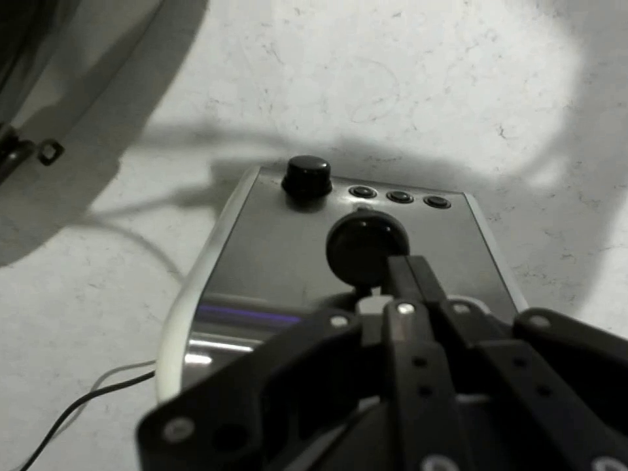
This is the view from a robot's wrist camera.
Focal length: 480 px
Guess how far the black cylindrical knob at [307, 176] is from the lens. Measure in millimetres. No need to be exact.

267 mm

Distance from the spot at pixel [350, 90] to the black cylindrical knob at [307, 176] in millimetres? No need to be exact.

72 mm

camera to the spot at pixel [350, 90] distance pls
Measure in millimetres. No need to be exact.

300 mm

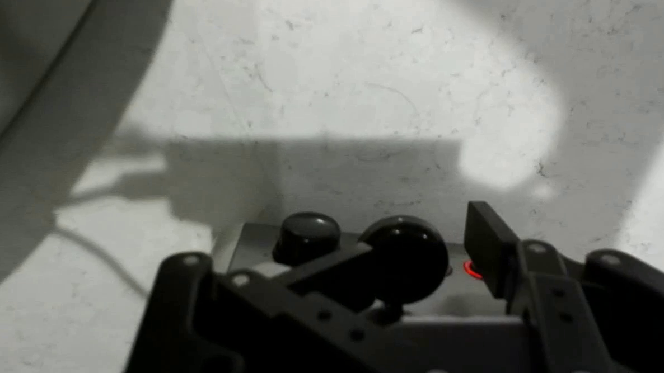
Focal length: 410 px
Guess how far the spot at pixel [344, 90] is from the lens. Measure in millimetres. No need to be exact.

195 mm

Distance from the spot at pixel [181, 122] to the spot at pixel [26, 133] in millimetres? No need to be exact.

75 mm

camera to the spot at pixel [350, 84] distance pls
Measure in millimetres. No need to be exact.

194 mm

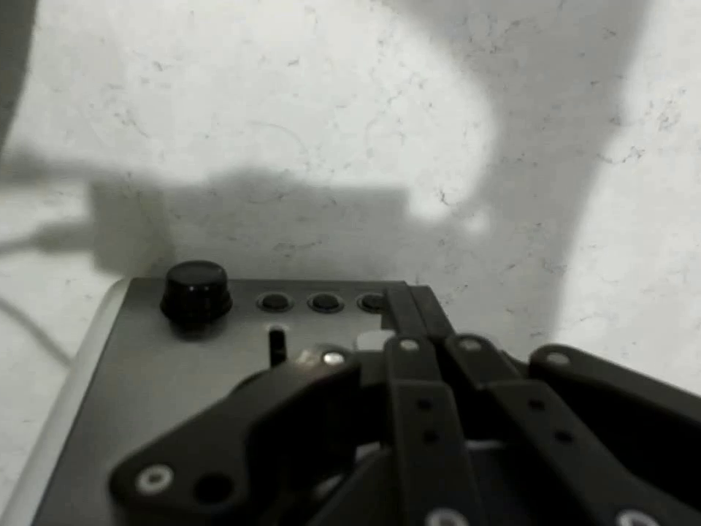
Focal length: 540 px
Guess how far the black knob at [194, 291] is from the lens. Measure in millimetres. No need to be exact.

208 mm

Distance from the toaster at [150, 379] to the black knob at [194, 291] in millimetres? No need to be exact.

40 mm

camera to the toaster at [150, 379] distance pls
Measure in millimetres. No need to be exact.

182 mm

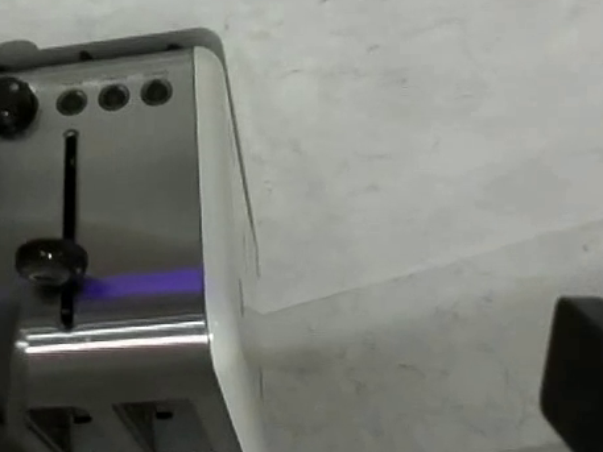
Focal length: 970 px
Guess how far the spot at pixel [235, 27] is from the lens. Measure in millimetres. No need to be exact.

520 mm

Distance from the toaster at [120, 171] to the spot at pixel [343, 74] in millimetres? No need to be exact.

164 mm

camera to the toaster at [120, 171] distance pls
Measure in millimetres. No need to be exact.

463 mm

